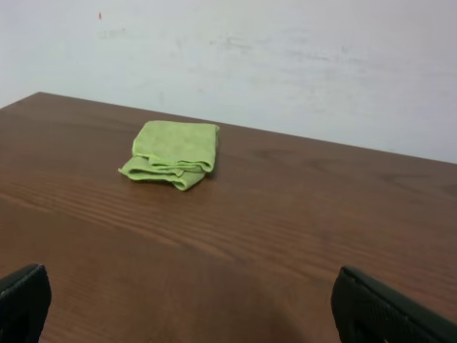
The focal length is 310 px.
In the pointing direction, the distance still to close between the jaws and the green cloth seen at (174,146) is 0.350 meters.
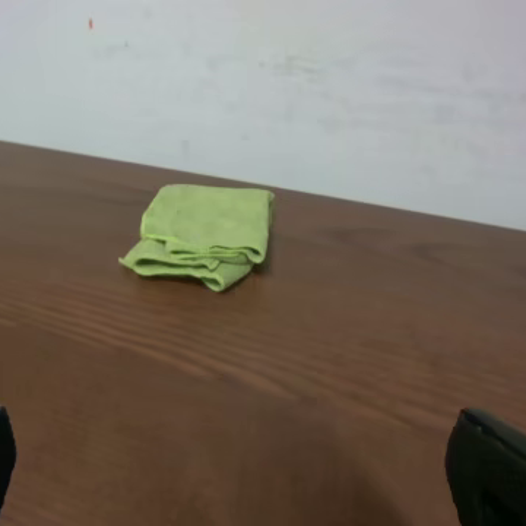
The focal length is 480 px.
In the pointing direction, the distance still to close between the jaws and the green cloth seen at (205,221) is 0.352 meters.
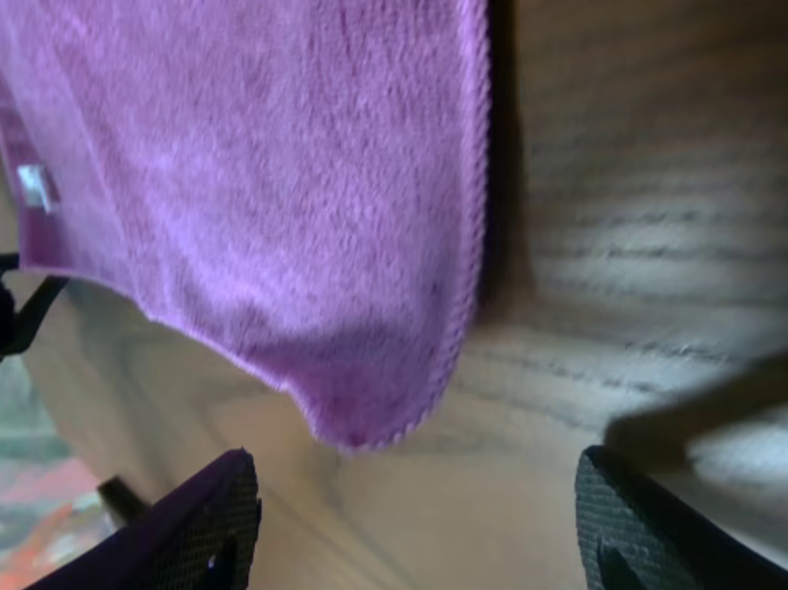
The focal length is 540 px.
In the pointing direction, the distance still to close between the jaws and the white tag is 0.188 meters.
